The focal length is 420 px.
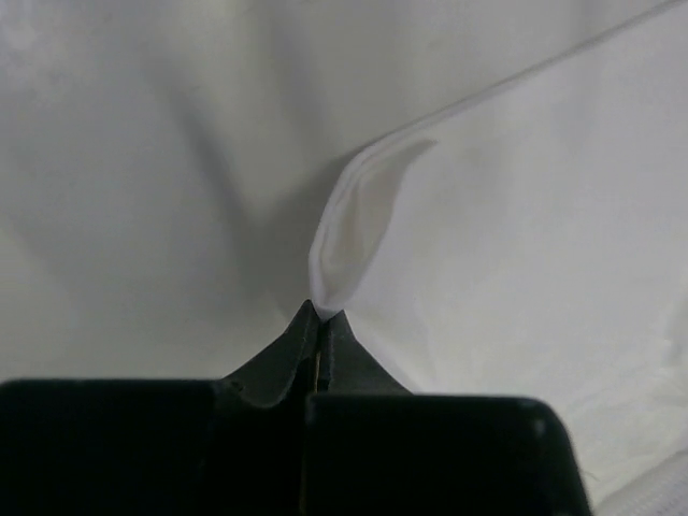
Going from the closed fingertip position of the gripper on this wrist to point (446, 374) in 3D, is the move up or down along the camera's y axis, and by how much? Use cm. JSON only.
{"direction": "down", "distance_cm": 5.1}

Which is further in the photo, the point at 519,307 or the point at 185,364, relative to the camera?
the point at 519,307

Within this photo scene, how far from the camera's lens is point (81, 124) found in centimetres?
13.9

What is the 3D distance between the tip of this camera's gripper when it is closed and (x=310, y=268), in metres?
0.048

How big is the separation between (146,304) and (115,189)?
0.054 m

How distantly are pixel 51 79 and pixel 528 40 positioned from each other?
18.7cm

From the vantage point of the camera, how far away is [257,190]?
175 mm

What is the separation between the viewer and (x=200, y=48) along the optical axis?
0.462 ft

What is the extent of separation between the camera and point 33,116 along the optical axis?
0.134 meters

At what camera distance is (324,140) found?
0.174 meters

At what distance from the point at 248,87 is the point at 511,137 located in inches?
4.86

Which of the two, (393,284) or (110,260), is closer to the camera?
(110,260)

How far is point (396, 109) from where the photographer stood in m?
0.179

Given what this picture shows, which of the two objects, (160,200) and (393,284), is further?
(393,284)

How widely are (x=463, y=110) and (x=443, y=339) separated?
0.123m

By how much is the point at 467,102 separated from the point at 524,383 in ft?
0.658

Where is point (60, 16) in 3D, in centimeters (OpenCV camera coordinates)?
(-8.4, -7.3, 12.4)

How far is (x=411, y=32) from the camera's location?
165 millimetres

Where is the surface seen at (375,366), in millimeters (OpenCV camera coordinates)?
(7, 22, 89)

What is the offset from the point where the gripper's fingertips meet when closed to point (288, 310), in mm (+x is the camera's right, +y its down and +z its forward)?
(-21, 7, 63)

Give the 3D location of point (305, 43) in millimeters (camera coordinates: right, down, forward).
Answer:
(-13, -79, 153)

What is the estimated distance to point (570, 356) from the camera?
30.0 cm

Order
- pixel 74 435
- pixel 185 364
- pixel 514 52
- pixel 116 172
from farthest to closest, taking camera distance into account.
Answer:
1. pixel 185 364
2. pixel 514 52
3. pixel 116 172
4. pixel 74 435

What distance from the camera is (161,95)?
14.4cm

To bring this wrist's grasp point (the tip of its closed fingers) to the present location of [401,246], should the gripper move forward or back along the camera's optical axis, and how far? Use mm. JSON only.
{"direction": "forward", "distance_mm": 49}

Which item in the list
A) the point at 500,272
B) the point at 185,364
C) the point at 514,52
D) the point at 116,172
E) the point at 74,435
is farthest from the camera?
the point at 500,272

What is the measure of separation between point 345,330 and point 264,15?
0.110 m
